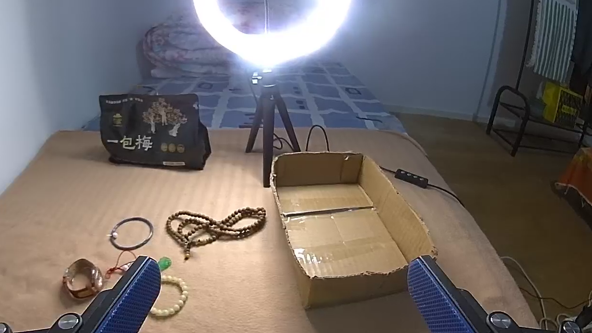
Which way should the gripper drift, left or right, to steer clear of the black bag at <145, 129>? right
If the photo were rotated a quarter turn counterclockwise, would the black bag at <145, 129> end up nearer the top or bottom? bottom
